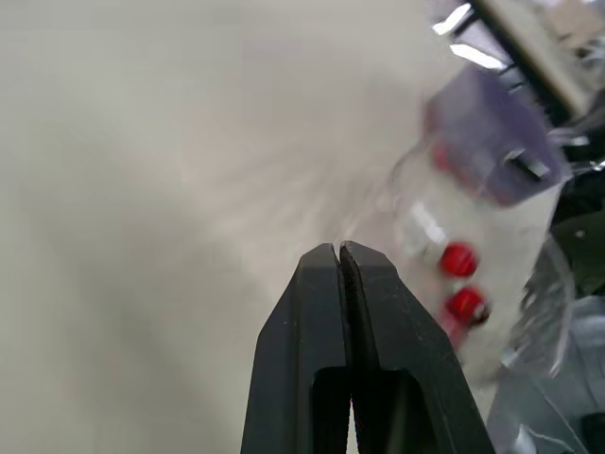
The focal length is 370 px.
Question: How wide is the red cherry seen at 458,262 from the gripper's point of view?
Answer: roughly 3.1 centimetres

